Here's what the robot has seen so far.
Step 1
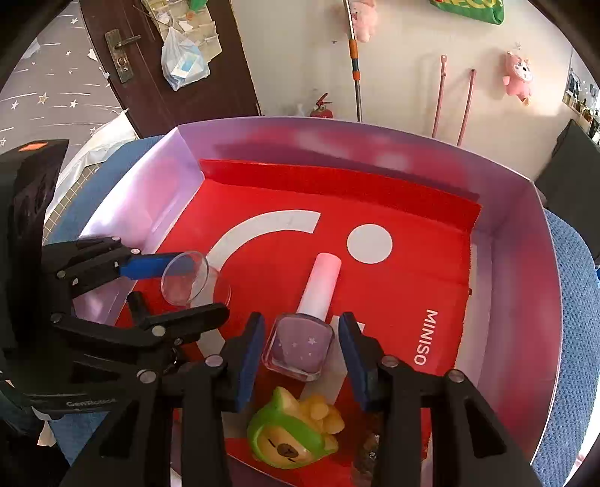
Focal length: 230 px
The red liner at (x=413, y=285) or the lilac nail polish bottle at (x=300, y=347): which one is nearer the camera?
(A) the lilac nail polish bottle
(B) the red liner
A
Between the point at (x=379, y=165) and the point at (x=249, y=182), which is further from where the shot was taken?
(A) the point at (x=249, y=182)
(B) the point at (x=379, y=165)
A
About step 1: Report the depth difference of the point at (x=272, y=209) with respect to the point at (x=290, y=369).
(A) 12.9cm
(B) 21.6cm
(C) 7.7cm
C
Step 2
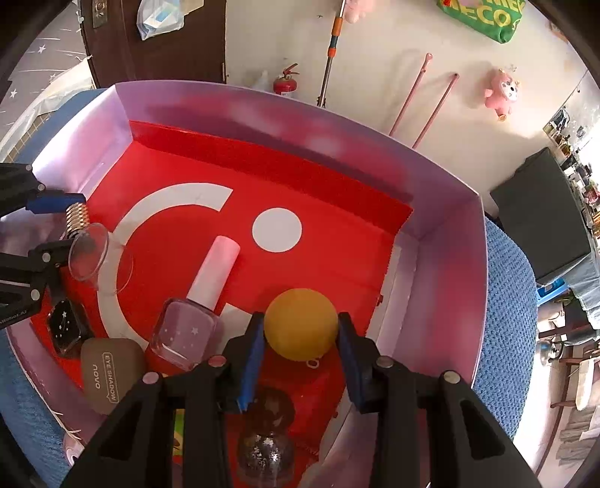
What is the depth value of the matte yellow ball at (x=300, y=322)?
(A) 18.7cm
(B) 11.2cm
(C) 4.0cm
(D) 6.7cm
B
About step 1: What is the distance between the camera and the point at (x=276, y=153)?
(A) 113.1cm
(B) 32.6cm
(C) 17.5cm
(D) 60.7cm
C
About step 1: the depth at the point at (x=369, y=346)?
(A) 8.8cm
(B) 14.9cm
A
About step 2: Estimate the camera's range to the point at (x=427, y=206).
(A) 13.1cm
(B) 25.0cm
A
